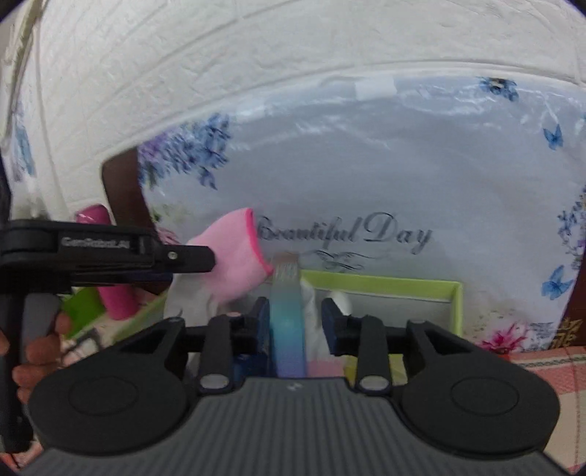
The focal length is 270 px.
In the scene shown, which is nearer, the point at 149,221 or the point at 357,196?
the point at 357,196

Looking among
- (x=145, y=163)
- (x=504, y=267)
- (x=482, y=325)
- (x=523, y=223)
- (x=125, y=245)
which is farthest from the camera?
(x=145, y=163)

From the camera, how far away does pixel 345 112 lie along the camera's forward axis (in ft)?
0.601

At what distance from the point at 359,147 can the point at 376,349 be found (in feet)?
0.512

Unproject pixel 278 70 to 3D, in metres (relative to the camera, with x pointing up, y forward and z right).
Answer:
(0.147, 0.209, -0.013)

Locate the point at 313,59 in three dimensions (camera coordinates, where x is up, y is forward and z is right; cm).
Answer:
(14.8, 19.3, 1.7)

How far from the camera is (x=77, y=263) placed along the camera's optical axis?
0.091m

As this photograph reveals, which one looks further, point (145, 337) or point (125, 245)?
point (125, 245)

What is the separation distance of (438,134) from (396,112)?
0.110ft

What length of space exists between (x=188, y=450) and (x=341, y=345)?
0.222 feet

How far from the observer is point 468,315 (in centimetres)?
20.5

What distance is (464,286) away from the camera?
197mm

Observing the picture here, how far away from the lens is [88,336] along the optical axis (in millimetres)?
337

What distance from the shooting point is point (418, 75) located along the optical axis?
0.155 meters

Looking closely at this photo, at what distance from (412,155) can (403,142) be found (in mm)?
11

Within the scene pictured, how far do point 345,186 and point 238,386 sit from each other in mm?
178

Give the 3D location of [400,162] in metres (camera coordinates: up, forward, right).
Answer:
(0.054, 0.182, 0.077)

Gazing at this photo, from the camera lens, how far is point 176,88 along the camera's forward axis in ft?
0.855

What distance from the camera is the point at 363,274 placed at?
9.34 inches

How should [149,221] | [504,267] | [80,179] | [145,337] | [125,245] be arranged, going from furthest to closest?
1. [80,179]
2. [149,221]
3. [504,267]
4. [125,245]
5. [145,337]

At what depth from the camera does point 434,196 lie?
0.592 ft

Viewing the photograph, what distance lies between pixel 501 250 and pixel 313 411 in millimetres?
204

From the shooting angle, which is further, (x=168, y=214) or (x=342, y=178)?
(x=168, y=214)
